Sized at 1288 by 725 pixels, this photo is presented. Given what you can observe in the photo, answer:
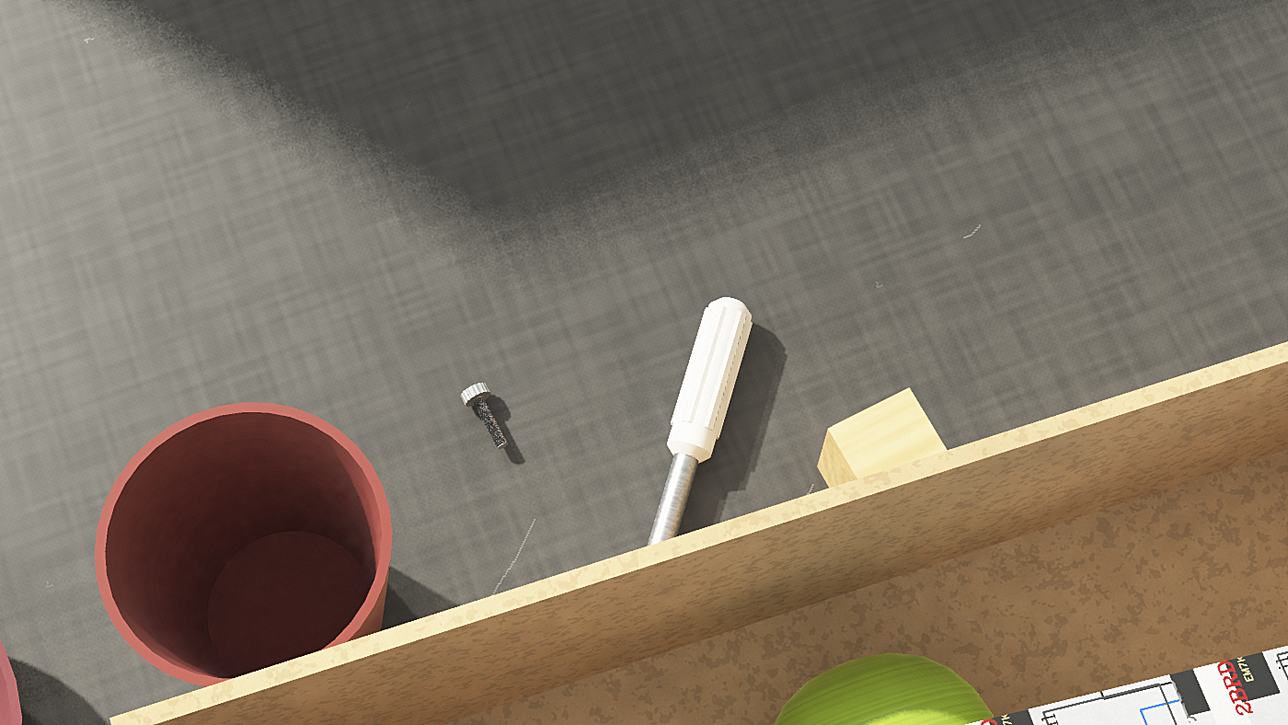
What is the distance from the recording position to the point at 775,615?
2.168 ft

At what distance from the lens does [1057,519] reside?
66.5 centimetres

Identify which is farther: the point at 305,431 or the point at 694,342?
the point at 694,342

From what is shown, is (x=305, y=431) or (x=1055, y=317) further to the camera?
(x=1055, y=317)

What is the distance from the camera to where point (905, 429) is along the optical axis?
2.115 ft

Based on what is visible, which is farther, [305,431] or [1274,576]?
[1274,576]

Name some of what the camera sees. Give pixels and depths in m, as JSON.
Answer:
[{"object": "screwdriver", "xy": [702, 406], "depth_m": 0.673}]

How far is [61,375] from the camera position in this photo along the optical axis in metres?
0.693

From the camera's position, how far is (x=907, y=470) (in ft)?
1.826

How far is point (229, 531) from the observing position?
65.4cm

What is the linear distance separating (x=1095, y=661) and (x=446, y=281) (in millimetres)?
253

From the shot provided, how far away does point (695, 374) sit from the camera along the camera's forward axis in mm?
678

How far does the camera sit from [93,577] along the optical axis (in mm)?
668

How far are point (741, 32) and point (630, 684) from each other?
9.57 inches

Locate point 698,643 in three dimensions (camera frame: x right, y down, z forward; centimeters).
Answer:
(1.8, 9.1, 65.8)

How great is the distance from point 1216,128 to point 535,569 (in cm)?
29.1

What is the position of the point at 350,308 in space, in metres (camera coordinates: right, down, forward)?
(-0.102, -0.019, 0.702)

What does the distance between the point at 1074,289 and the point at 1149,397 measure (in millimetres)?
146
